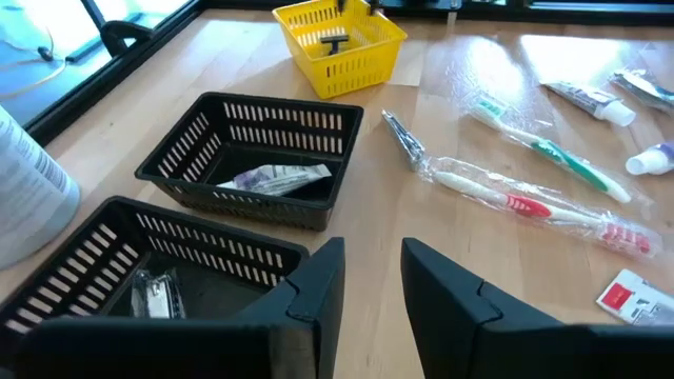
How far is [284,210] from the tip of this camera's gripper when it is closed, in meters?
0.141

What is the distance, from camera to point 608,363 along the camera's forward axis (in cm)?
3.6

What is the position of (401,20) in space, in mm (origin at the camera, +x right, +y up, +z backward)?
(93, 262, -514)

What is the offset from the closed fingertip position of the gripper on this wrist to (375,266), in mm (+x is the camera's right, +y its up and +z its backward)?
(16, -35, -141)

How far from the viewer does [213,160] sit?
0.326 meters

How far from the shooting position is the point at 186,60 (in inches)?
18.68

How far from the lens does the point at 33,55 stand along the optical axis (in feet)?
7.742

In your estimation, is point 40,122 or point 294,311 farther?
point 40,122

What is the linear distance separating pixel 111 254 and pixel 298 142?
0.568 ft

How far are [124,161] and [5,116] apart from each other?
98 mm

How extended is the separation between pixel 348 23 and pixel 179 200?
33.2cm

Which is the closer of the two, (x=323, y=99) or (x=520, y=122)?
(x=520, y=122)

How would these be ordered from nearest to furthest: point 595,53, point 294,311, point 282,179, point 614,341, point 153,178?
point 614,341 < point 294,311 < point 153,178 < point 282,179 < point 595,53

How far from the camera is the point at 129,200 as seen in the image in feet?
0.744

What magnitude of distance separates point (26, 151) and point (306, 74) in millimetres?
265

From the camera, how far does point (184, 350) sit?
36mm

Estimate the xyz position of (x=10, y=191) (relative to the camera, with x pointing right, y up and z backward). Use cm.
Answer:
(-23.9, 0.2, -24.5)

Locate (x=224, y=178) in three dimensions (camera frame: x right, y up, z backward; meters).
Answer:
(-0.107, 0.014, -0.316)

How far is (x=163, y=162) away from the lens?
27.4 centimetres

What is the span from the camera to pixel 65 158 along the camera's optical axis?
0.351 meters

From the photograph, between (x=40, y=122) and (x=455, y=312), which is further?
(x=40, y=122)

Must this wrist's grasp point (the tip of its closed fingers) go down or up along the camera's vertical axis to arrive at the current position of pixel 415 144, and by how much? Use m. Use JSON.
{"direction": "up", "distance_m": 0.063}

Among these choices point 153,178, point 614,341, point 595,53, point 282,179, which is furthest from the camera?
point 595,53

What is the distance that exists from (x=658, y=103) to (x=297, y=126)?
368 millimetres

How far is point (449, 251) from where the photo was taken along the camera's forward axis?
255 mm

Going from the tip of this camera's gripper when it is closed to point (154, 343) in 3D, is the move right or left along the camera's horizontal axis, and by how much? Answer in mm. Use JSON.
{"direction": "left", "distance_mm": 30}

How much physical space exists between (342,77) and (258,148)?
122mm
